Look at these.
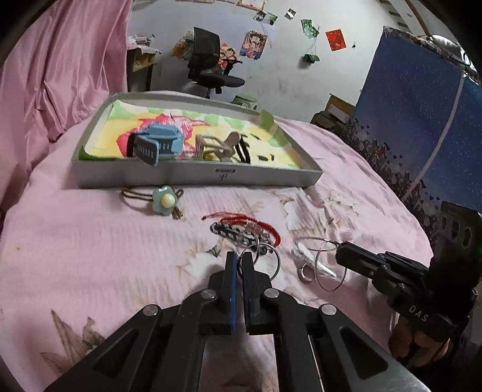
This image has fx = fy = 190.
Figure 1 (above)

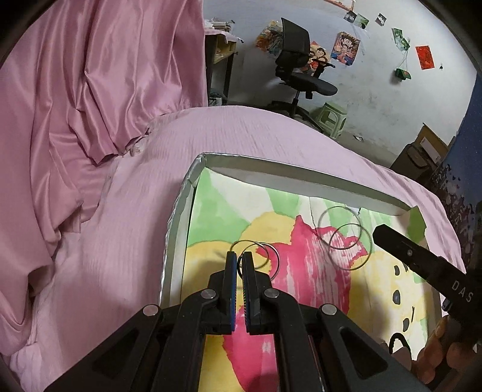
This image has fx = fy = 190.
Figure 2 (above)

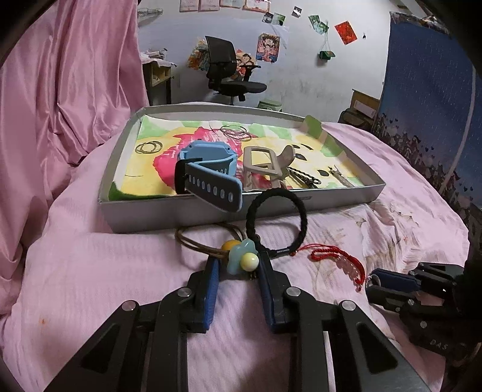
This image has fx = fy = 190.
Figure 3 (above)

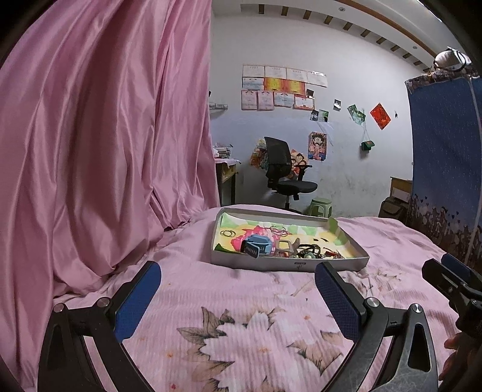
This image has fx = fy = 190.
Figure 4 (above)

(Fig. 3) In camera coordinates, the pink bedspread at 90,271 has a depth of 9.1 cm.
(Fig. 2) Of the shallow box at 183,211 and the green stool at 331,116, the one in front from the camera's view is the shallow box.
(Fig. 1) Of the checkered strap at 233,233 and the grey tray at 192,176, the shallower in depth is the checkered strap.
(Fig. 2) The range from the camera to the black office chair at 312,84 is 105.8 cm.
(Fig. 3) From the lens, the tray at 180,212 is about 12.6 cm away.
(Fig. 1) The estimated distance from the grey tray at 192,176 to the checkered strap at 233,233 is 7.4 cm.
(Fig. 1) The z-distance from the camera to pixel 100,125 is 20.0 cm.
